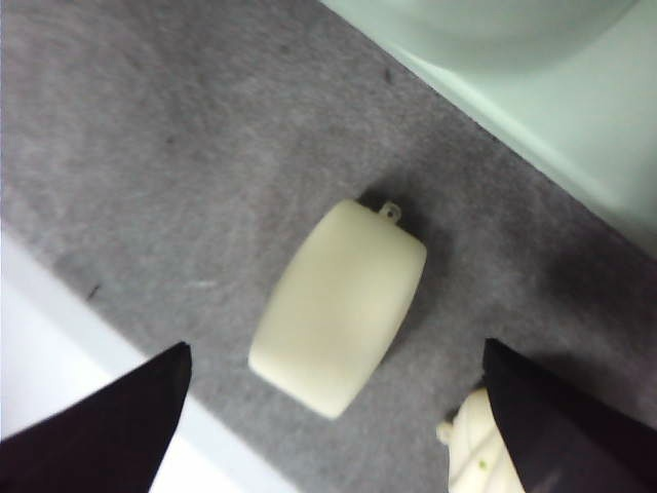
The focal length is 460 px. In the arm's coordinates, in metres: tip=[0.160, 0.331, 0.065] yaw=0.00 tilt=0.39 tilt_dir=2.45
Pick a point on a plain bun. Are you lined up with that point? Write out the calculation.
Plain bun: at (339, 309)
Going straight down, the gripper lands at: (344, 351)
Offset right in the picture ≈ -0.002 m
Offset up in the picture ≈ 0.011 m
Picture right, in the arm's axes = (cos(yaw), sin(yaw)) = (cos(0.00), sin(0.00)) = (1.000, 0.000)
Picture up, in the arm's axes = (-sin(yaw), cos(yaw)) = (0.000, 1.000)
Move = offset right × picture right + offset up × picture up = -0.002 × (1.000, 0.000) + 0.011 × (0.000, 1.000) = (-0.002, 0.011) m
Goal = tip + move = (0.160, 0.331) + (-0.002, 0.011) = (0.158, 0.342) m
Distance to move = √((-0.002)² + 0.011²) = 0.011 m
Lined up (within 0.02 m)? 0.011 < 0.02, so yes
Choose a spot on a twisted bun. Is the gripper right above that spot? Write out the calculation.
Twisted bun: at (474, 452)
Going straight down, the gripper lands at: (344, 351)
Offset right in the picture ≈ 0.035 m
Offset up in the picture ≈ -0.036 m
Picture right, in the arm's axes = (cos(yaw), sin(yaw)) = (cos(0.00), sin(0.00)) = (1.000, 0.000)
Picture up, in the arm's axes = (-sin(yaw), cos(yaw)) = (0.000, 1.000)
Move = offset right × picture right + offset up × picture up = 0.035 × (1.000, 0.000) + (-0.036) × (0.000, 1.000) = (0.035, -0.036) m
Goal = tip + move = (0.160, 0.331) + (0.035, -0.036) = (0.195, 0.295) m
Distance to move = √(0.035² + (-0.036)²) = 0.050 m
Lined up (within 0.02 m)? 0.050 ≥ 0.02, so no
